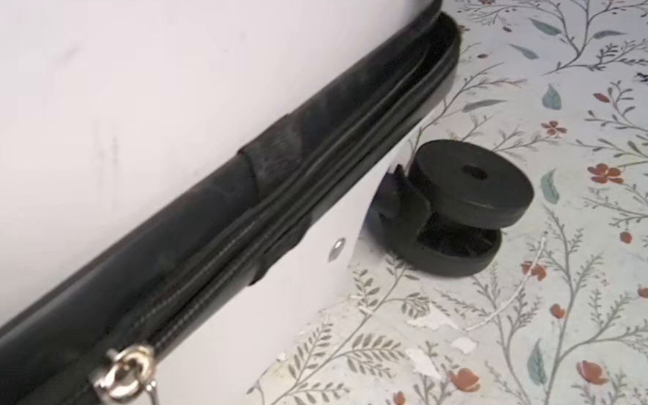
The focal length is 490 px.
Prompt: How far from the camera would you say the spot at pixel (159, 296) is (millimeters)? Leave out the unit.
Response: 105

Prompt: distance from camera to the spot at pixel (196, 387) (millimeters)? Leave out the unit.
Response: 164

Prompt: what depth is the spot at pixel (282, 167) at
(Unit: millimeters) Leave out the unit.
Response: 138

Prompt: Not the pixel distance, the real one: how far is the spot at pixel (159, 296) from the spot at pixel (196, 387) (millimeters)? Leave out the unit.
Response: 72

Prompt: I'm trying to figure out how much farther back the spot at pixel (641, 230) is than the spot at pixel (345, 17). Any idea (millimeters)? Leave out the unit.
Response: 182

